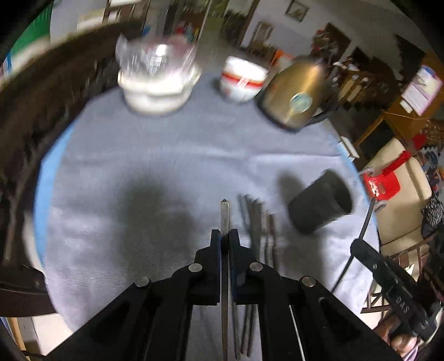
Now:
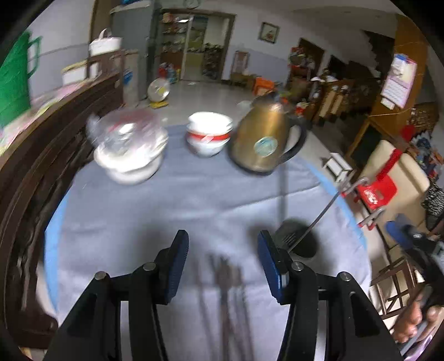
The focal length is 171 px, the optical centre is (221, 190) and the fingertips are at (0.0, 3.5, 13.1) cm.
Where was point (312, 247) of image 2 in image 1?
[350, 203]
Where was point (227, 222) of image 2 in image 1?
[258, 167]
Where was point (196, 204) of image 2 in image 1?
[226, 143]
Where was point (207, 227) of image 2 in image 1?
[238, 168]
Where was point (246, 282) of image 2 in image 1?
[277, 234]
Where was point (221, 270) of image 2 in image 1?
[253, 216]
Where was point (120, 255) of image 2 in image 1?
[131, 190]
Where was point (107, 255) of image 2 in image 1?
[114, 190]
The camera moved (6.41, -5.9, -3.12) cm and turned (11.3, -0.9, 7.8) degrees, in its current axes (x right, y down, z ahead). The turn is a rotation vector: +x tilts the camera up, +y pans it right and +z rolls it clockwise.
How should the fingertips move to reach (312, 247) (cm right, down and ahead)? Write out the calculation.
Same point in image 1: (350, 203)
Lens distortion: too large to triangulate
Depth by eye ≈ 24.6 cm
Right of the camera ≈ 15.2 cm
Down from the camera ≈ 9.5 cm
From the fingertips = (right, down, depth) - fingertips = (15.2, 9.5, 24.6) - (0.0, 3.5, 13.1) = (15.2, 6.0, 11.5) cm
Is that point where the fingertips would close? no
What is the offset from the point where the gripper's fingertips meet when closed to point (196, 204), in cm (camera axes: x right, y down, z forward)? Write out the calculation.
Same point in image 1: (226, 143)
Lens distortion: small
Corrected for the turn = (226, 143) rotated by (-11.3, 0.9, -7.8) degrees = (225, 177)
Parallax in x = 225 - 196 = 29 px
Pixels from centre = 225 - 221 = 4 px
Depth = (focal length × move right - pixels from centre × move ahead) / parallax = (171 × 6.41 - 4 × (-3.12)) / 29 = (1096.11 - (-12.48)) / 29 = 1108.59 / 29 = 38.2 cm
Right of the camera = (x - centre x) × depth / focal length = (196 - 221) × 38.2 / 171 = -5.6 cm
Down from the camera = (y - centre y) × depth / focal length = (204 - 190) × 38.2 / 171 = 3.1 cm
From the fingertips = (right, down, depth) - fingertips = (-5.6, 3.1, 38.2) - (0.0, 3.5, 13.1) = (-5.6, -0.4, 25.1) cm
Is that point where the fingertips would close? no
